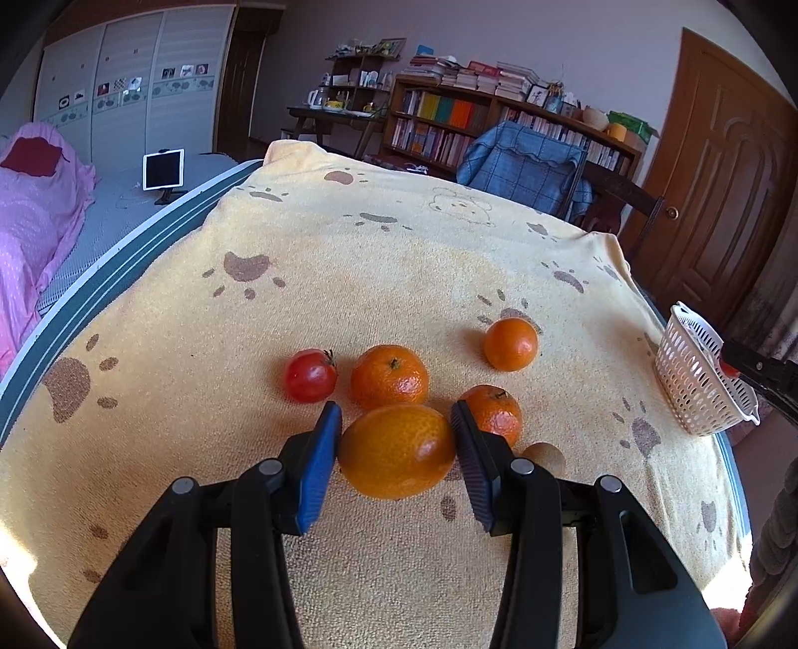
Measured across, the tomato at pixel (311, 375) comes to 0.03 m.
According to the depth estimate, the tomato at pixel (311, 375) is 0.15 m from the camera.
